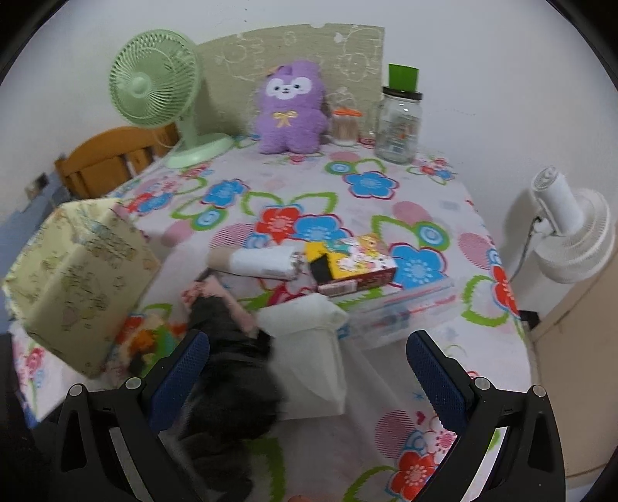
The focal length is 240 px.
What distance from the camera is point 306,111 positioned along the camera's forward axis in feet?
1.234

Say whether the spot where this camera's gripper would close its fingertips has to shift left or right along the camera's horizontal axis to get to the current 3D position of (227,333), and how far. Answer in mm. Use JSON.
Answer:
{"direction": "left", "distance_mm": 53}

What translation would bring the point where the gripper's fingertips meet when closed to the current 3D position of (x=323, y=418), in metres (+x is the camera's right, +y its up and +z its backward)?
(0.010, -0.068, -0.008)

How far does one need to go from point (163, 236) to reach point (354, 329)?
0.867 ft

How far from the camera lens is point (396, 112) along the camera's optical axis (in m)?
0.323

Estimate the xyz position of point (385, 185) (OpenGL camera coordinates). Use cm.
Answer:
(11.8, 12.0, -33.1)

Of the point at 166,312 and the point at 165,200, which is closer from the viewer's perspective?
the point at 166,312

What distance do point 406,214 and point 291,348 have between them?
0.738ft

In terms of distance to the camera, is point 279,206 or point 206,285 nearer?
point 206,285

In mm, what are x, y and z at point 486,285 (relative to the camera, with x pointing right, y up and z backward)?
(192, -22, -203)

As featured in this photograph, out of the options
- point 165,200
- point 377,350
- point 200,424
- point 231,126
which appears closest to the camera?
point 200,424

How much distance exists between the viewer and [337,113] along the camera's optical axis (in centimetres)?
36.8

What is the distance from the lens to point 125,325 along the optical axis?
0.606 ft

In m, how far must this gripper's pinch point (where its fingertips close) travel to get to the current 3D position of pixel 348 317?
0.048

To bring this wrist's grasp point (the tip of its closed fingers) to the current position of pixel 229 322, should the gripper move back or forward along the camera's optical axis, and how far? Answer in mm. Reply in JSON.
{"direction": "forward", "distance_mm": 25}

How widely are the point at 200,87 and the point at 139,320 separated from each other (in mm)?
587

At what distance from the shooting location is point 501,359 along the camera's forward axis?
14.7 centimetres

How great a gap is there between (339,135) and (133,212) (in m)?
0.423

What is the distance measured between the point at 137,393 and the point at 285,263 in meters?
0.160

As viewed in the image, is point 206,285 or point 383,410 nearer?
point 383,410

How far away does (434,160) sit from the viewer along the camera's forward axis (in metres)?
0.408

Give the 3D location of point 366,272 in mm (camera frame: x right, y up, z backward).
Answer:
(48, -7, -190)

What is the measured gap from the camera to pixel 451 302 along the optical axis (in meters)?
0.174

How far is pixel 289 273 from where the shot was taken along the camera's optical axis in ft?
0.666

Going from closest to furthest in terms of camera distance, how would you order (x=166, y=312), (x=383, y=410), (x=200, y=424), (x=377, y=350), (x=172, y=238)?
(x=200, y=424), (x=383, y=410), (x=377, y=350), (x=166, y=312), (x=172, y=238)

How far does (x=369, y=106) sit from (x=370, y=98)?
0.019 meters

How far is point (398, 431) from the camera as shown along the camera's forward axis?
125 mm
